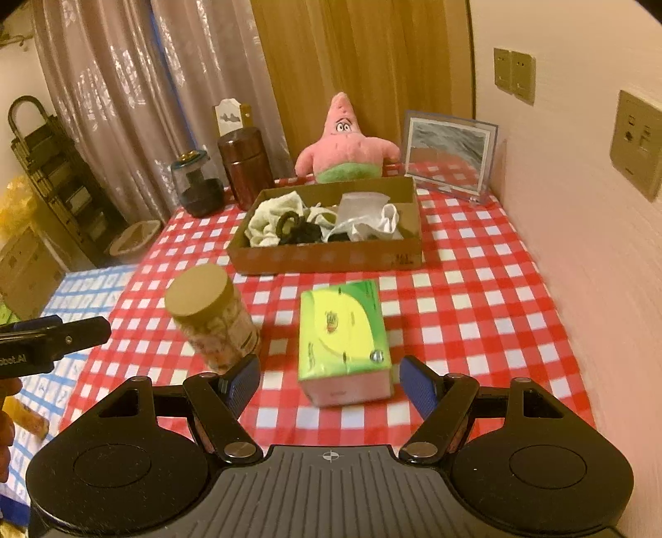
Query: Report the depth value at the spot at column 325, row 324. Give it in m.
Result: 0.349 m
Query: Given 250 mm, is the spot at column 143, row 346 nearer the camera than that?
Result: no
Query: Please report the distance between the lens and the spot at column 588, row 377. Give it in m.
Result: 0.289 m
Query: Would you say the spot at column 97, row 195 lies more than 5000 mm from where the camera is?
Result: no
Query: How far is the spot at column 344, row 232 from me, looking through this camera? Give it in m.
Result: 0.503 m
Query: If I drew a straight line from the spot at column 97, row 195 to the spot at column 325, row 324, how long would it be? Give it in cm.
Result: 248.5 cm
